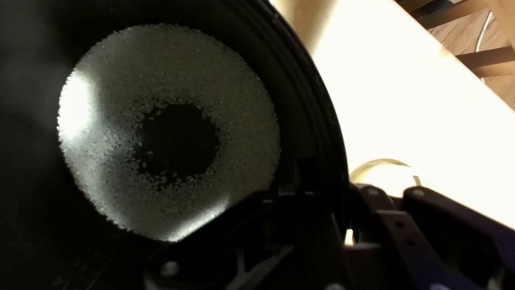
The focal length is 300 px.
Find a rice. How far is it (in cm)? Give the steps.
Pixel: (159, 67)
Edges: (74, 178), (254, 73)
Size in the image = √((254 - 74)² + (178 - 73)²) = 208 px
Physical size ≈ 15.0 cm
Distance = focal length · physical size / size in the image = 300 · 15.0 / 208 = 21.6 cm
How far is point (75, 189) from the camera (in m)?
0.21
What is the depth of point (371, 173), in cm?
51.7
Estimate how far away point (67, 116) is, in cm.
20.4
